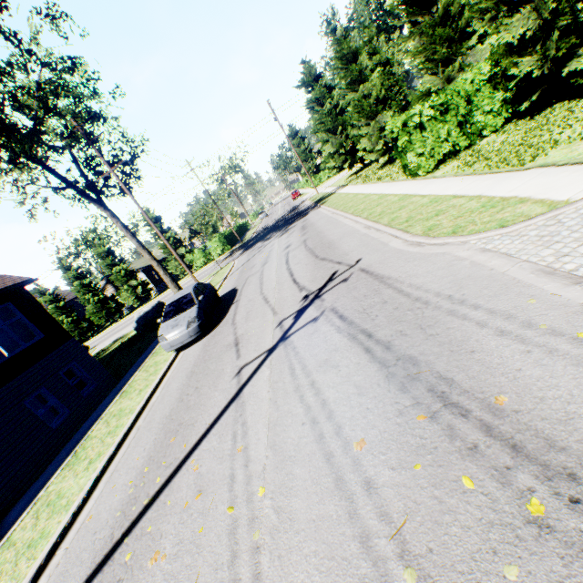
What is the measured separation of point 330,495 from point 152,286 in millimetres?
48620

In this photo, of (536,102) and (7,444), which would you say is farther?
(536,102)

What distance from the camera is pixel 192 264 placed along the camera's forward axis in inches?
1634

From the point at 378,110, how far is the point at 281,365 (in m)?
22.6

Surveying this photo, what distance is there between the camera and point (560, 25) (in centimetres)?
931

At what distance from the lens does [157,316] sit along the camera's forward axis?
22234mm

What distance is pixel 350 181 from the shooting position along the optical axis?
29812 mm

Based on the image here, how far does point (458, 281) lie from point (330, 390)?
9.64 feet

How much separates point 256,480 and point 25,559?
16.0 ft

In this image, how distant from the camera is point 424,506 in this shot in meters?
2.59

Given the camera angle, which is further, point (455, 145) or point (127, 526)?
point (455, 145)

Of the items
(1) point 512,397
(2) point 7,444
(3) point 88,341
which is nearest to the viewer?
(1) point 512,397

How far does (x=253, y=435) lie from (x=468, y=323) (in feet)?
12.1

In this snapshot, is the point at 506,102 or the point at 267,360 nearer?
the point at 267,360

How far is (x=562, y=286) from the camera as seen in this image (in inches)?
149

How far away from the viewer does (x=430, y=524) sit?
2.46 meters

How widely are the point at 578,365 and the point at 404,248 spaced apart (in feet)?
17.2

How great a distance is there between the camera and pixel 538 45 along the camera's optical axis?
9.98 meters

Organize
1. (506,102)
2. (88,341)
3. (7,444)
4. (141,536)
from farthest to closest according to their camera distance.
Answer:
(88,341), (506,102), (7,444), (141,536)

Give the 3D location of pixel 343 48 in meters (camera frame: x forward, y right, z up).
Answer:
(20.48, 3.68, 17.06)

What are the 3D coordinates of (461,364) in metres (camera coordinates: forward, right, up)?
(3.63, 2.11, -0.91)

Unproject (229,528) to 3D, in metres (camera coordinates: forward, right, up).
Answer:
(3.50, -0.75, -2.85)

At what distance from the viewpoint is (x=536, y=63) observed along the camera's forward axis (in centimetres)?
991
